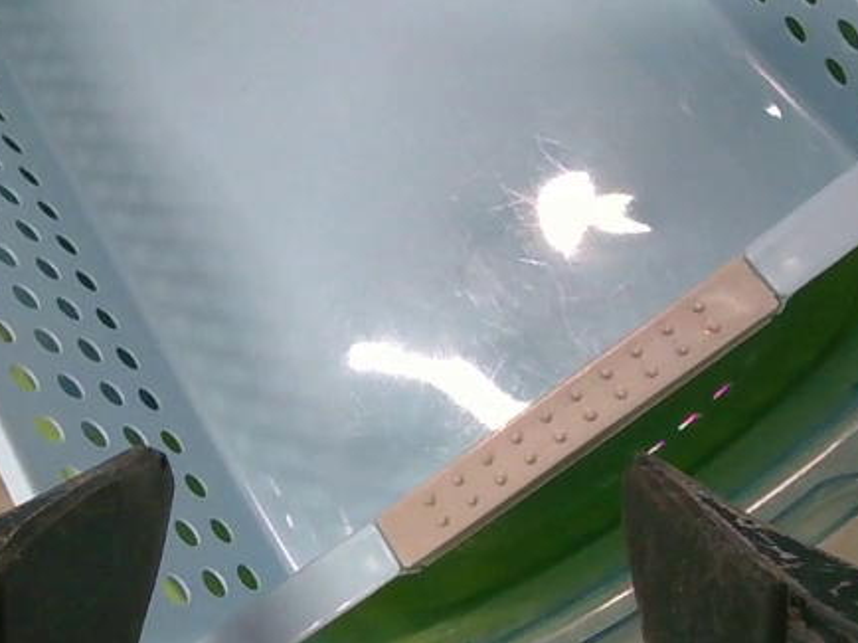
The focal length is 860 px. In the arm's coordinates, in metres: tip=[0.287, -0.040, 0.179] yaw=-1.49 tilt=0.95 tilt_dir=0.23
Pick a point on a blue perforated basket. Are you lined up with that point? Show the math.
Blue perforated basket: at (362, 171)
Spot straight below the gripper: (472, 443)
Error right in the image ≈ -0.037 m
Error up in the image ≈ 0.081 m
Image right, in the arm's axes = (cos(yaw), sin(yaw)) = (cos(-1.49), sin(-1.49)) = (0.081, -0.997)
Image up, in the arm's axes = (-sin(yaw), cos(yaw)) = (0.997, 0.081)
Move = error right * image right + error up * image up = -0.037 * (0.081, -0.997) + 0.081 * (0.997, 0.081) = (0.078, 0.043) m
Target = tip + move = (0.287, -0.040) + (0.078, 0.043) = (0.365, 0.003) m
Length of the move = sqrt(0.078^2 + 0.043^2) = 0.089 m
Lined up (within 0.02 m)? 0.089 >= 0.02, so no
